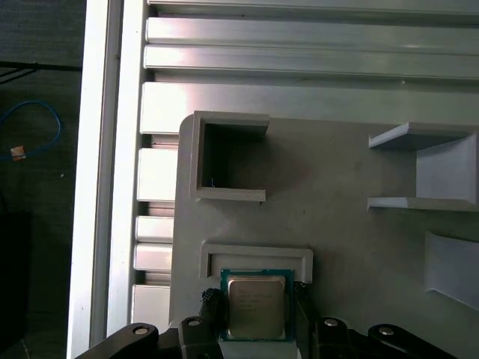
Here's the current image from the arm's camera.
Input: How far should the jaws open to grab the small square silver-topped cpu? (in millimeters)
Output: 28 mm
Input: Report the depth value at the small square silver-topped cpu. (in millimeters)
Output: 149 mm
